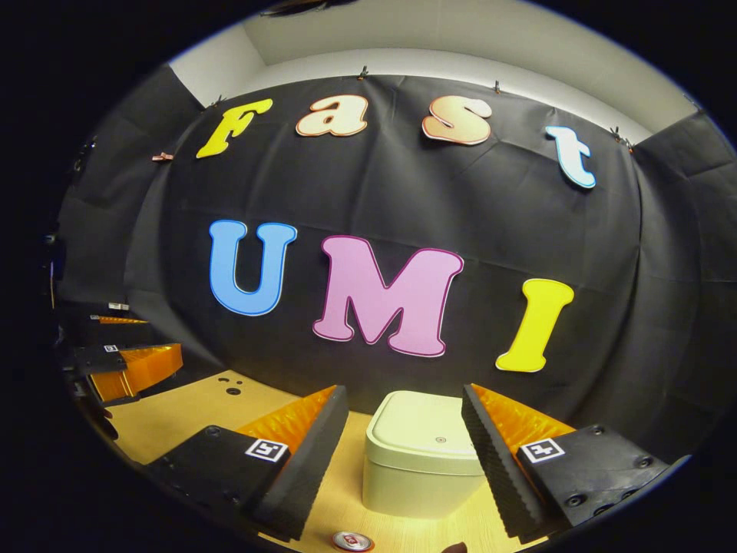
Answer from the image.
Query: In this picture, how far from the camera is point <224, 385>? Report lengths in cm. Format: JSON
Result: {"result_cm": 67.2}
Query: What's the depth of point <229, 308> in this frame? Report lengths in cm. Format: JSON
Result: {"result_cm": 67.0}
Query: Let me know the depth of point <355, 420>. Report lengths in cm. Format: JSON
Result: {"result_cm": 62.6}
Query: Report the depth value at point <224, 342>. Report lengths in cm. Format: JSON
Result: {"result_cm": 72.9}
Query: At what distance from the camera does point <448, 171> appear? Report lengths in cm. Format: JSON
Result: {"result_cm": 54.6}
